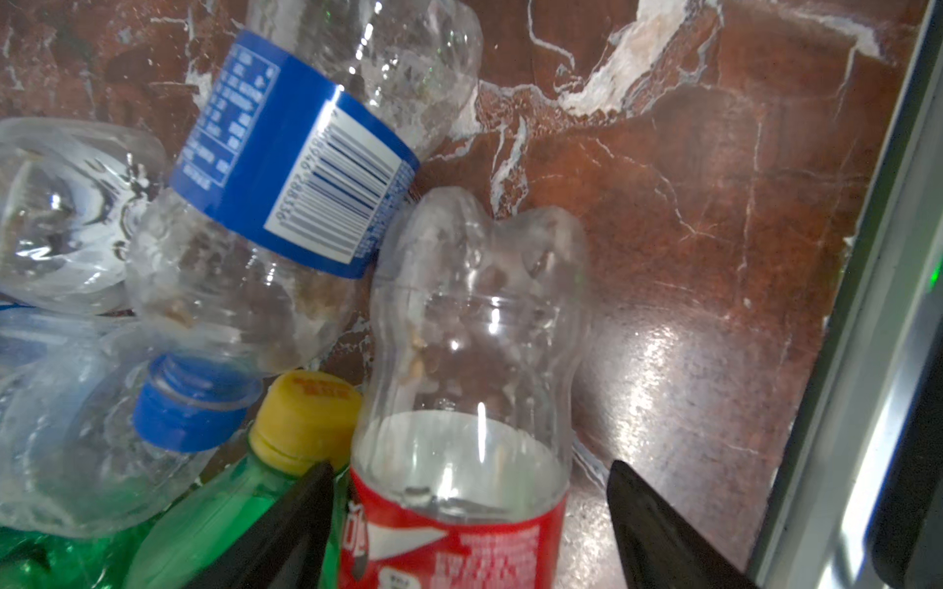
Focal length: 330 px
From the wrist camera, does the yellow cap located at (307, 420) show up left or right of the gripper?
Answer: left
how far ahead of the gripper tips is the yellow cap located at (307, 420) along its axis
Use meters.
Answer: 0.008 meters
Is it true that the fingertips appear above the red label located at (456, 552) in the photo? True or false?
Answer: true
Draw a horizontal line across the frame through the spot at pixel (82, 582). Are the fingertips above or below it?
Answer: above
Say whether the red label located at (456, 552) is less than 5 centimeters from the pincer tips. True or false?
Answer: true
